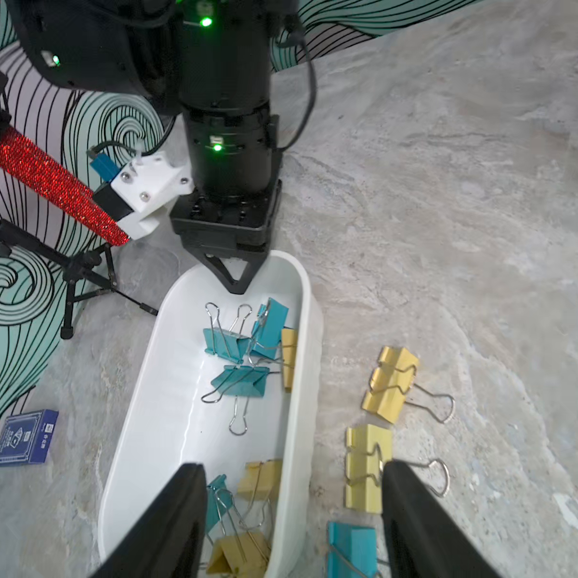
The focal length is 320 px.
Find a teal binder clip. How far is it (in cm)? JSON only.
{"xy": [354, 560], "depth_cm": 20.4}
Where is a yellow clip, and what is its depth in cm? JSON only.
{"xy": [367, 438], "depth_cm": 22.5}
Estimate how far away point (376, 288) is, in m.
0.30
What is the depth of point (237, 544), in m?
0.22
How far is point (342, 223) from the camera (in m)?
0.35
